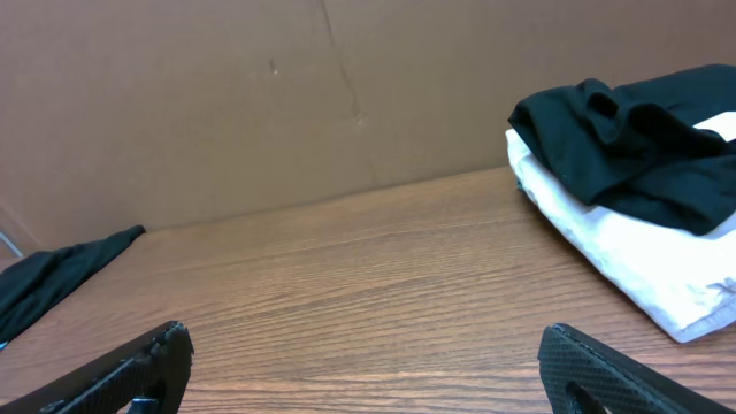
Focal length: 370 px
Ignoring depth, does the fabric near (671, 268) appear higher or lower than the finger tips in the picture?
Higher.
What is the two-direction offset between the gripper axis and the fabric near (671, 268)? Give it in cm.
21.9 centimetres right, 8.0 centimetres down.
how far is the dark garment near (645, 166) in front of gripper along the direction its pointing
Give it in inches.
8.1 inches.
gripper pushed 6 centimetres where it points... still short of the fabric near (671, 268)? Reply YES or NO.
YES.
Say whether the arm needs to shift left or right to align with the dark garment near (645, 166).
Right.
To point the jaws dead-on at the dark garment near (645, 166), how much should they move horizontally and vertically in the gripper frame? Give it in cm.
21.9 centimetres right, 2.1 centimetres down.
